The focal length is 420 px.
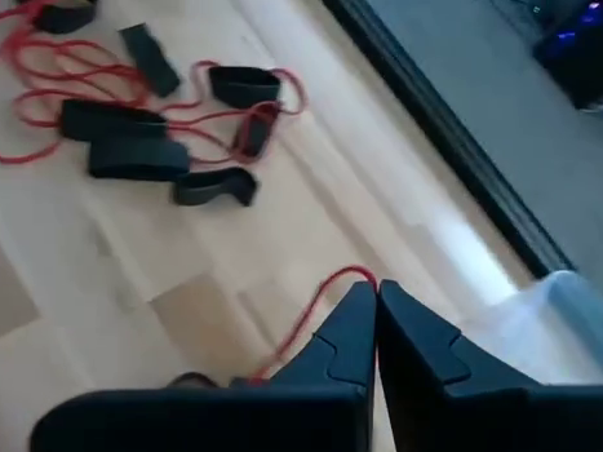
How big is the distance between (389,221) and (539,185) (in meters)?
1.865

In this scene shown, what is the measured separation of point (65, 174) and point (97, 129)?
31mm

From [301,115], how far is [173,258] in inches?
6.10

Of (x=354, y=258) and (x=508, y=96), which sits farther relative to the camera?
(x=508, y=96)

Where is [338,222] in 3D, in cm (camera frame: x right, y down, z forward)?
(2.8, -0.2, 30.4)

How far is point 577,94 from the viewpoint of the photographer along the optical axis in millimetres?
2294

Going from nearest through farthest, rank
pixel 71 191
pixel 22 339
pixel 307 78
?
pixel 22 339 < pixel 71 191 < pixel 307 78

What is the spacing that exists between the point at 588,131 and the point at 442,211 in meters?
2.482

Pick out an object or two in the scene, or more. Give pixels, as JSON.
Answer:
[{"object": "thin red rubber band", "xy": [315, 300]}]

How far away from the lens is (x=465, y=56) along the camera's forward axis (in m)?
2.099

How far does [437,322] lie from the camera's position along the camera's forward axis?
7.7 centimetres

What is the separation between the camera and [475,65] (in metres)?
2.099

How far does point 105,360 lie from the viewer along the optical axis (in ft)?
0.714

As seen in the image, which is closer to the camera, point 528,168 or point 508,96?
point 528,168

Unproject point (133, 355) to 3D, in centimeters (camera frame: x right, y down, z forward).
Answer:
(-8.6, 6.7, 22.3)

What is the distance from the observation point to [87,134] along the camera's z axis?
25.5 cm

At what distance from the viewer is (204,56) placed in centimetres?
32.7

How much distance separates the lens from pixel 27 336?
211 mm
